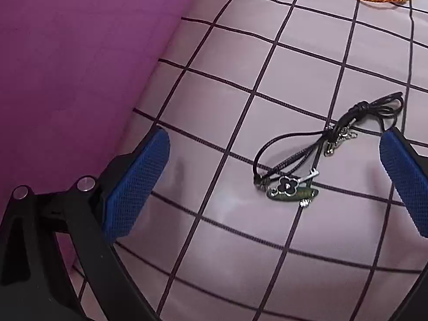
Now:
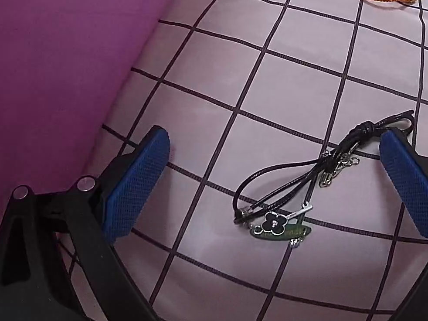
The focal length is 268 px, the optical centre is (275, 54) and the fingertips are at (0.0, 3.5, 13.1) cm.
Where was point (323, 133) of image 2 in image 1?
[326, 112]
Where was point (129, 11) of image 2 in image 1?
[151, 9]
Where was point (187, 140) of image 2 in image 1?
[211, 117]
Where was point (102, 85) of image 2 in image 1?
[129, 74]
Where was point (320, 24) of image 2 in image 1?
[322, 21]
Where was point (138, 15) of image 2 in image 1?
[161, 13]
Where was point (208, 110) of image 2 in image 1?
[229, 92]
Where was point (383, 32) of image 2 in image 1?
[377, 29]
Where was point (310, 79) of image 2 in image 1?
[314, 67]
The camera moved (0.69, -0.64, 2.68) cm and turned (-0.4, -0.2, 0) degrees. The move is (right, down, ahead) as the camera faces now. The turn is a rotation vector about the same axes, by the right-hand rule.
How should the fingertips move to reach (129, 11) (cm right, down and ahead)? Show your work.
Same point in image 1: (151, 9)
Lens distortion: too large to triangulate
Depth: about 12.9 cm
Right of the camera: about -7.9 cm
Down from the camera: about -2.3 cm
Offset = (right, down, depth) - fingertips = (-7.9, -2.3, 12.9) - (0.0, 3.5, 13.1) = (-7.9, -5.8, -0.2) cm
Is that point where the fingertips would close? no
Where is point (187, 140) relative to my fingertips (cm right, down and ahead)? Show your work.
Same point in image 1: (211, 117)
Lens distortion: too large to triangulate
Depth: about 12.2 cm
Right of the camera: about -4.3 cm
Down from the camera: about 4.3 cm
Offset = (right, down, depth) - fingertips = (-4.3, 4.3, 12.2) - (0.0, 3.5, 13.1) = (-4.3, 0.8, -0.9) cm
Is that point where the fingertips would close? maybe
